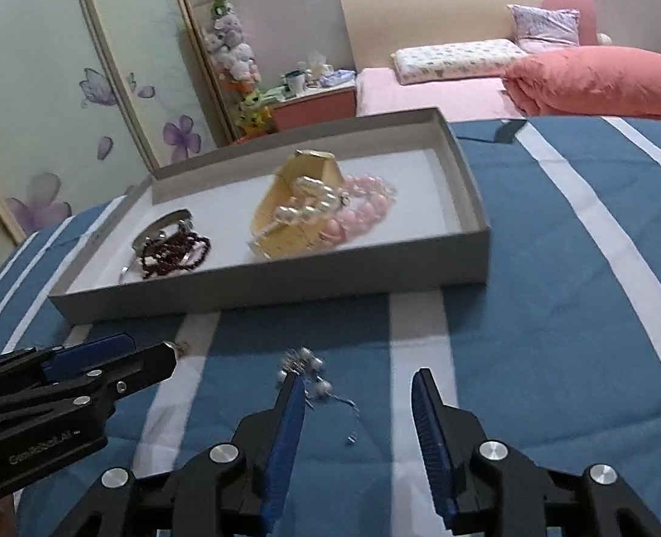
> is the spot at <323, 89> closer than 0.8 meters to the camera
A: No
B: Yes
A: No
> Could you estimate how far the spot at <325, 78> is from the camera?
A: 0.55 meters
B: 3.42 meters
C: 1.01 meters
D: 1.86 meters
D: 1.86 meters
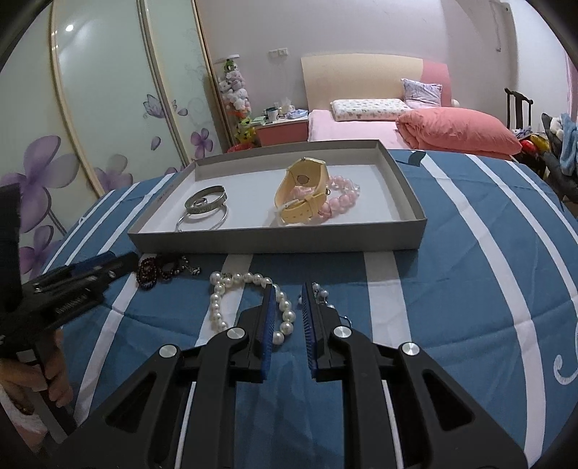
> is the spot at <358, 55> closer than 0.7 meters to the camera
A: No
B: Yes
A: No
> Could you estimate how far the spot at <226, 134> is from the camera?
A: 2.14 meters
B: 3.61 meters
C: 1.27 meters
A: 2.14 meters
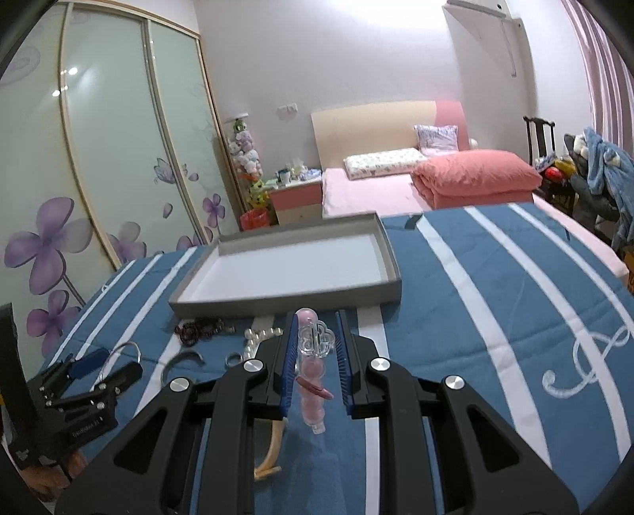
> is the spot at <186, 94> closer than 3 meters to the camera
A: No
B: Yes
B: Yes
> Could you estimate how far the spot at <354, 241> is from the camera?
A: 0.81 meters
B: 2.96 meters
C: 0.42 meters
D: 1.54 meters
C: 0.42 meters
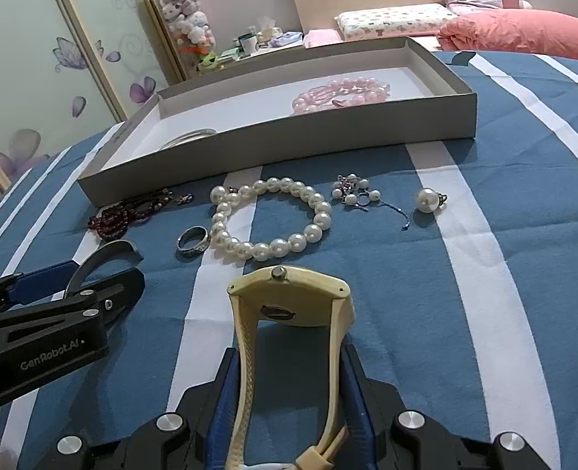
> is the spot at <307, 129> closer than 0.1 meters to the camera
A: No
B: Yes
A: No
> Could you estimate how far the spot at <152, 85> is from the camera?
A: 2.78 meters
B: 1.79 meters
B: 1.79 meters
